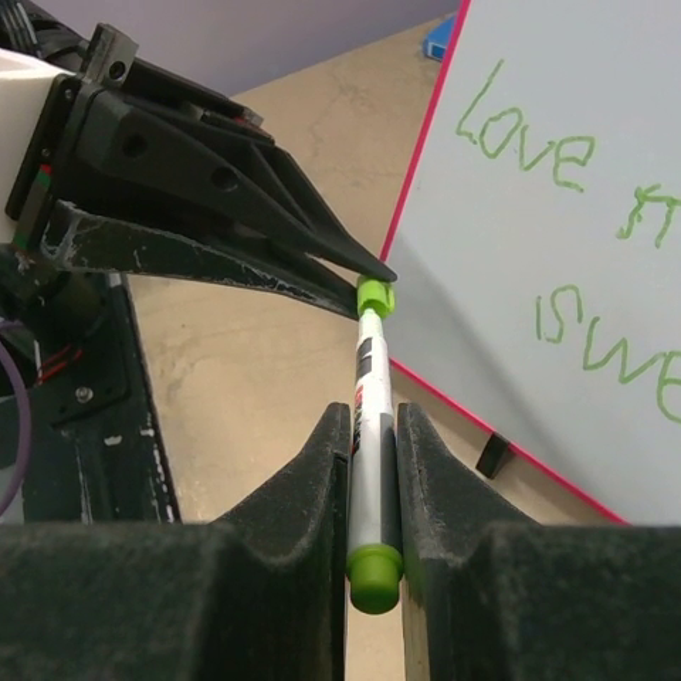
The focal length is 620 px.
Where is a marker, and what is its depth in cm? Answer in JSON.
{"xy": [373, 511], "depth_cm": 10.9}
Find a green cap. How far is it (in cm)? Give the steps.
Position in the image: (373, 563)
Endpoints: (375, 545), (375, 613)
Size in pixels = 613 − 545 = 68 px
Actual size ≈ 1.0 cm
Depth = focal length × actual size / size in pixels = 620 × 1.0 / 68 = 9.1 cm
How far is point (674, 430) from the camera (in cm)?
34.3
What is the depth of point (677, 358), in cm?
33.3
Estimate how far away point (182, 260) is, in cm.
21.7
